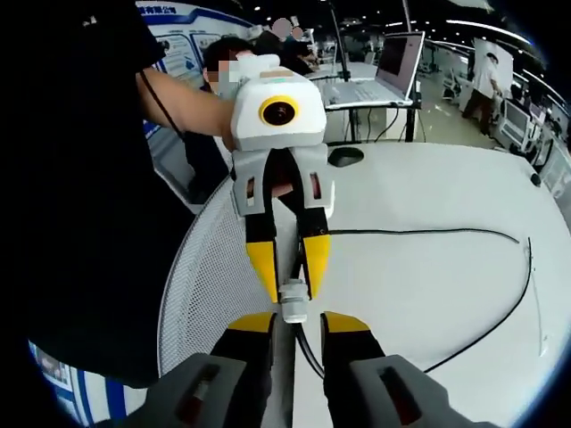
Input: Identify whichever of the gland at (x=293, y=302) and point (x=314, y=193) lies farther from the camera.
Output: Point (x=314, y=193)
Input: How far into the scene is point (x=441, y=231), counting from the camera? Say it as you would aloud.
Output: Twelve inches
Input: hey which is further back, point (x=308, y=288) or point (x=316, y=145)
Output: Point (x=316, y=145)
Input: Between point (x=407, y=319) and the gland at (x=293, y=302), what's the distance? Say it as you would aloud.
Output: Nine inches
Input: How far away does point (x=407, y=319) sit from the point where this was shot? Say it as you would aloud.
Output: Nine inches
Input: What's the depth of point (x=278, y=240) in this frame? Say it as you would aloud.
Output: Fourteen inches
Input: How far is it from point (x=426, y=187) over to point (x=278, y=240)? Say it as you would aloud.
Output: Fifteen inches
